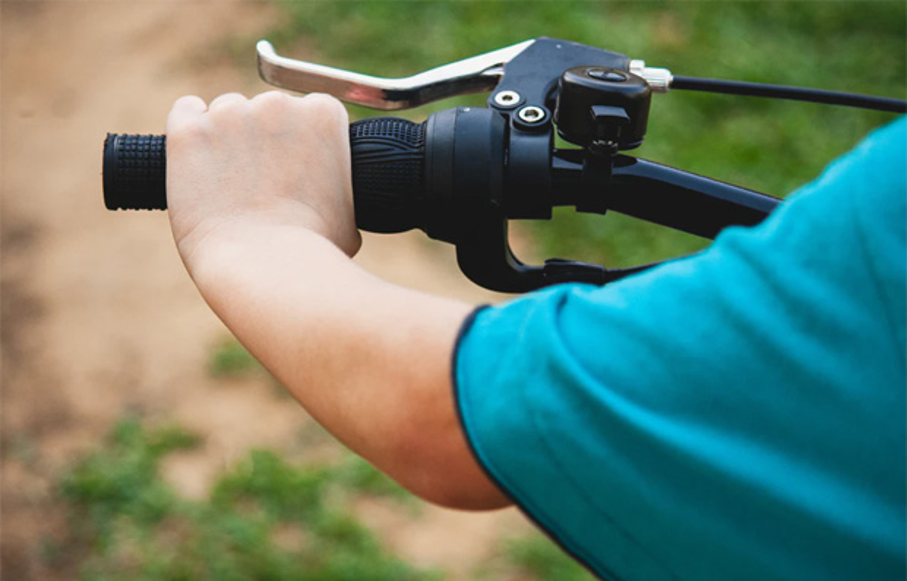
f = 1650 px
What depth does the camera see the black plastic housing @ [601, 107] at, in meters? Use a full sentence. Relative to the camera, the black plastic housing @ [601, 107] sits at a depth of 0.598 m.
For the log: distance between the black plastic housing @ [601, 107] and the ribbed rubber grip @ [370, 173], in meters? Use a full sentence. Taking depth into account, the black plastic housing @ [601, 107] and the ribbed rubber grip @ [370, 173] are 0.088 m apart.
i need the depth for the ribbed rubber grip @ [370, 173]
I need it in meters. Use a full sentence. Along the camera's viewing axis, the ribbed rubber grip @ [370, 173] is 0.608 m out.
